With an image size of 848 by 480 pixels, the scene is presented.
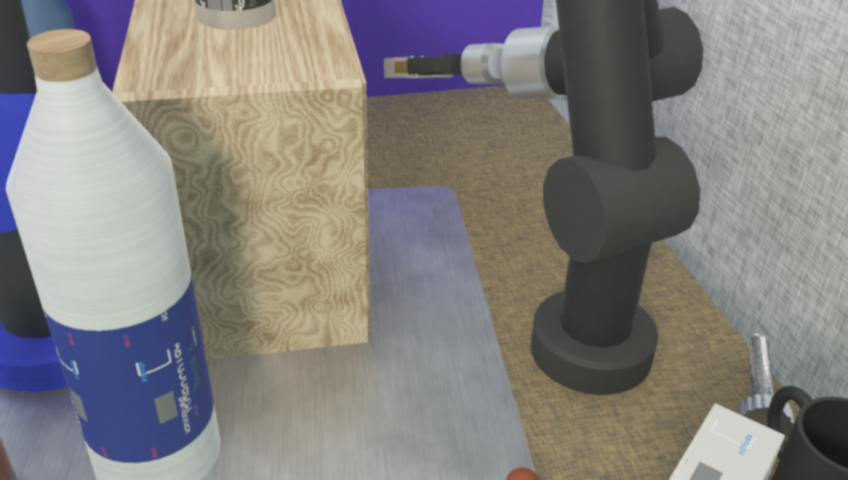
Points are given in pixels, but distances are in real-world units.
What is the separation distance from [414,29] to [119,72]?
55.5cm

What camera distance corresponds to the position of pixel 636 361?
2.128ft

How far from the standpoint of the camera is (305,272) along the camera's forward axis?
0.65 meters

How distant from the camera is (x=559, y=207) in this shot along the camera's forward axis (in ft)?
2.00

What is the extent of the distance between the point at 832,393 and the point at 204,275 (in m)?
0.56

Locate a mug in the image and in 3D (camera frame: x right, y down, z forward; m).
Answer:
(819, 430), at (0.263, 0.127, 0.560)

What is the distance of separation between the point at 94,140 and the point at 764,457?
0.41m

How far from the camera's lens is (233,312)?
0.66 metres

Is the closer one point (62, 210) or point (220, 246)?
point (62, 210)

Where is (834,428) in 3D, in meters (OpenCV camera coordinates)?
(0.272, 0.125, 0.557)

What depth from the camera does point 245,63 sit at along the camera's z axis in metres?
0.60

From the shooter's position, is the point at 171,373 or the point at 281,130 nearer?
the point at 171,373

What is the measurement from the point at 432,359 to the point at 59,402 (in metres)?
0.29

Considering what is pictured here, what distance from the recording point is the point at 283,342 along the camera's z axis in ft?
2.26

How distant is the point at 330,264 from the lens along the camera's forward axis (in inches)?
25.65

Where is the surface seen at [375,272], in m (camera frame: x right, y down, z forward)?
(-0.045, 0.030, 0.783)

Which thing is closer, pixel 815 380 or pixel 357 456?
pixel 357 456

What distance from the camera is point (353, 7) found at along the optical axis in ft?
3.41
